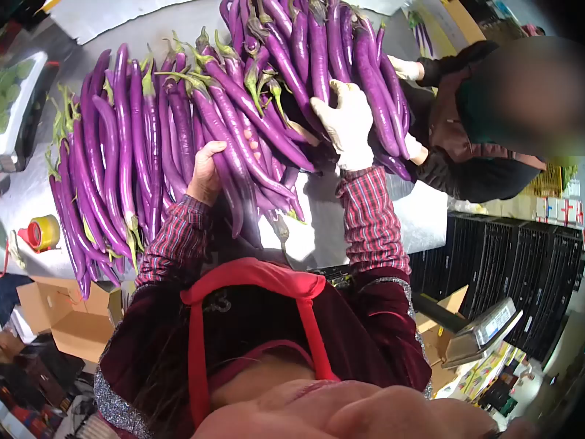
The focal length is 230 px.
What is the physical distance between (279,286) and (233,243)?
1.055 ft

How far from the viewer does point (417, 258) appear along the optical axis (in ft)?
5.101

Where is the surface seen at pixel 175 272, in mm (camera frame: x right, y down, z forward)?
(-201, 92, 342)

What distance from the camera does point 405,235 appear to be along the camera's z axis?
2.225ft

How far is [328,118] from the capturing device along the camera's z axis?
0.345m

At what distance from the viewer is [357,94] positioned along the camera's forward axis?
13.43 inches

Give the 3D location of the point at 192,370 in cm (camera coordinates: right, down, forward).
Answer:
(-9.0, 14.1, 15.8)

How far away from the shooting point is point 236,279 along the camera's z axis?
27.3cm

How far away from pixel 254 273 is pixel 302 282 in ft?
0.231

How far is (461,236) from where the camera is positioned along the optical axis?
1116 millimetres

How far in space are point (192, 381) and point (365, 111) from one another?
451 millimetres

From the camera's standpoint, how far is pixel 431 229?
0.697 metres

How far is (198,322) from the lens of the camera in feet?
0.692

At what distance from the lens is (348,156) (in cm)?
35.3

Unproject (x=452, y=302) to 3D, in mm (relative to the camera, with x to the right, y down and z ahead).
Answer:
(644, 323, 678)

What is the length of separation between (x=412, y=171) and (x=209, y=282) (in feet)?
2.170

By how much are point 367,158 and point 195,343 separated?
37.1 cm
